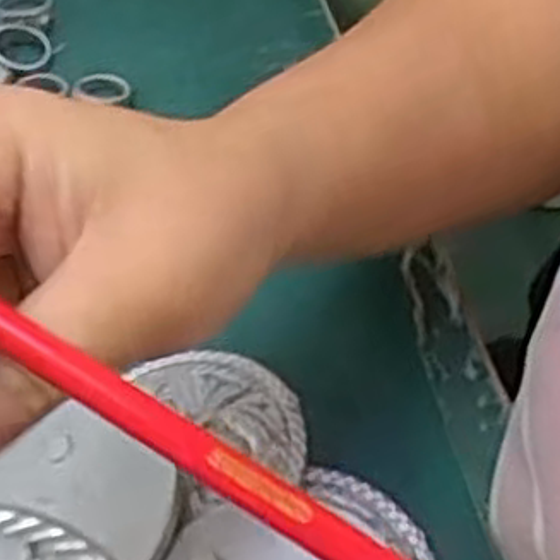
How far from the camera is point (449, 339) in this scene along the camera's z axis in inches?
15.23

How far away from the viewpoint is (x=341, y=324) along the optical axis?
38.5 cm

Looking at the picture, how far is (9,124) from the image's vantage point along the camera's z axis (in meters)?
0.23

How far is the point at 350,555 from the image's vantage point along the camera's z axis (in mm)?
220

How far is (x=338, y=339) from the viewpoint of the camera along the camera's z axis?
38.2cm

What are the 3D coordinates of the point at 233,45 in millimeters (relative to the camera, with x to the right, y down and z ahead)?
(-19, -98, 470)

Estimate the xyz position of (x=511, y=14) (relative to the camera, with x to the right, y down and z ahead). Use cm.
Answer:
(6.5, -7.5, 32.2)

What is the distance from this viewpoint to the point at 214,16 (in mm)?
478

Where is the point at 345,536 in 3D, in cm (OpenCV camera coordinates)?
(1.2, 4.8, 22.1)

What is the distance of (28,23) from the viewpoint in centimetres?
45.9

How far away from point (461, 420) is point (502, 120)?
0.10 meters

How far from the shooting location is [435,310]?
0.39 meters

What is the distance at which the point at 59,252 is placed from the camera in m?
0.24
